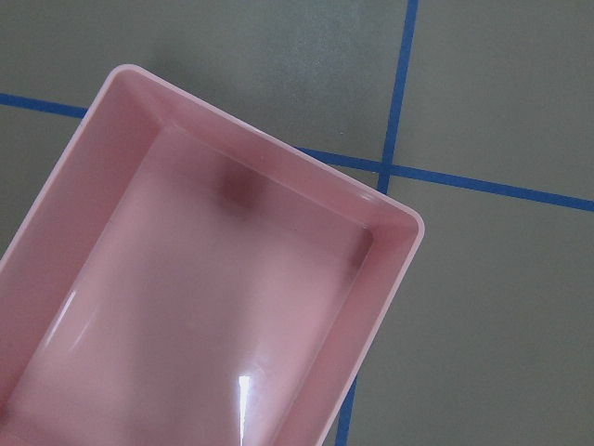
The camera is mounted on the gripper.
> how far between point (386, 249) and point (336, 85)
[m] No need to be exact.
Roughly 0.17 m in a straight line.
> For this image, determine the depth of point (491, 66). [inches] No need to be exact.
About 16 in from the camera.
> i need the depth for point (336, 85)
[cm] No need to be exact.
Close to 41 cm.
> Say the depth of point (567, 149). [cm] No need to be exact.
Approximately 41 cm.
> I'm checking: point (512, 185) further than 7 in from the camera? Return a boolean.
True
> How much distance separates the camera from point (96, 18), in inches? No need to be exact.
Looks like 16 in.
